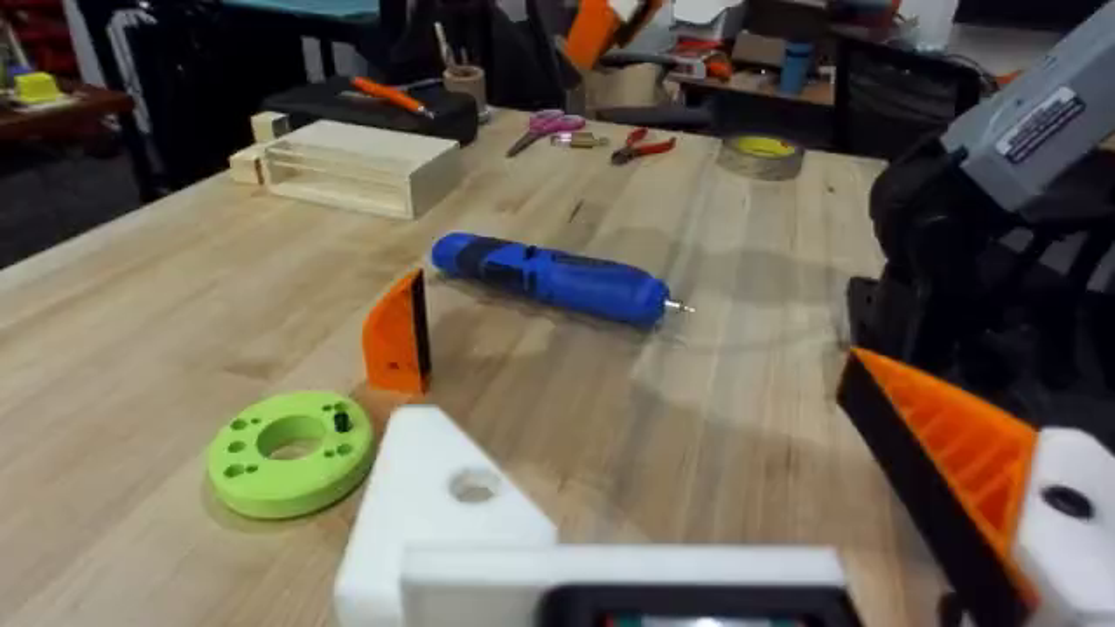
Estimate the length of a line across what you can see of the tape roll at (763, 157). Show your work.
Real size ≈ 10.1 cm
Opposite edges: (720, 158), (802, 158)
Size in the image = 802 - 720 = 82 px
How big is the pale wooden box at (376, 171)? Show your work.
Real size ≈ 21.0 cm
Opposite edges: (263, 153), (457, 184)
Size in the image = √((457 - 263)² + (184 - 153)²) = 196 px
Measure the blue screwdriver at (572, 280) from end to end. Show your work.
Real size ≈ 22.5 cm
Opposite edges: (434, 246), (692, 310)
Size in the image = √((692 - 434)² + (310 - 246)²) = 266 px
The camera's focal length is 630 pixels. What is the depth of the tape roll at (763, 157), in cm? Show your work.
Depth = focal length × real size / size in the image = 630 × 10.1 / 82 = 77.6 cm
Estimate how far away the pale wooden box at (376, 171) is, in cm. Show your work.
Depth = focal length × real size / size in the image = 630 × 21.0 / 196 = 67.5 cm
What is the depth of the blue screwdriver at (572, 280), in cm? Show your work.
Depth = focal length × real size / size in the image = 630 × 22.5 / 266 = 53.3 cm
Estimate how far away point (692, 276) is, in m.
0.58
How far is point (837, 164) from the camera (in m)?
0.85
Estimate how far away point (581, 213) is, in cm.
68.9
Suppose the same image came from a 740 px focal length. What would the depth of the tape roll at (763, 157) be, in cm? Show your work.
Depth = focal length × real size / size in the image = 740 × 10.1 / 82 = 91.1 cm
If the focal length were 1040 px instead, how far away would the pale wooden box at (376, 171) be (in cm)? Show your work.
Depth = focal length × real size / size in the image = 1040 × 21.0 / 196 = 111.4 cm
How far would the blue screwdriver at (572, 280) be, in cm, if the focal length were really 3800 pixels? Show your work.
Depth = focal length × real size / size in the image = 3800 × 22.5 / 266 = 321.4 cm
